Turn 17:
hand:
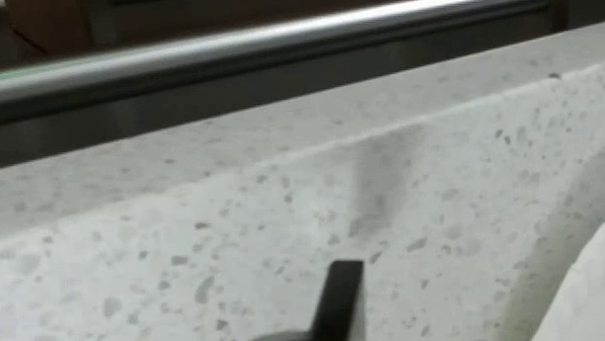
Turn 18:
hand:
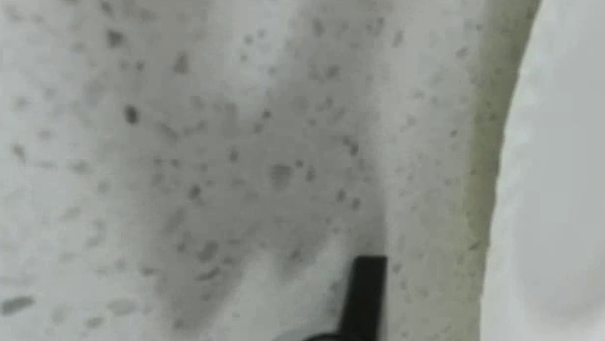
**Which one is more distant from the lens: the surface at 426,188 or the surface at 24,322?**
The surface at 426,188

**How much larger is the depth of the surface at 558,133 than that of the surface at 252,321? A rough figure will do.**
About 61 mm

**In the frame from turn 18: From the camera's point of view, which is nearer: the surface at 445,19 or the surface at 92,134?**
The surface at 92,134

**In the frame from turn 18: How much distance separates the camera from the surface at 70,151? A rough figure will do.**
About 108 mm

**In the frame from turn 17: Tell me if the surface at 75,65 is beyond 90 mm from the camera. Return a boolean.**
True

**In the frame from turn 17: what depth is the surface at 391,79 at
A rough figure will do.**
About 195 mm

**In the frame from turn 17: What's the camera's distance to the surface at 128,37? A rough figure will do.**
About 359 mm

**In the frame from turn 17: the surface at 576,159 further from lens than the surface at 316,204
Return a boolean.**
True

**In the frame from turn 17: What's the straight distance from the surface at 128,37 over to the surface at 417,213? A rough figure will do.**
About 224 mm

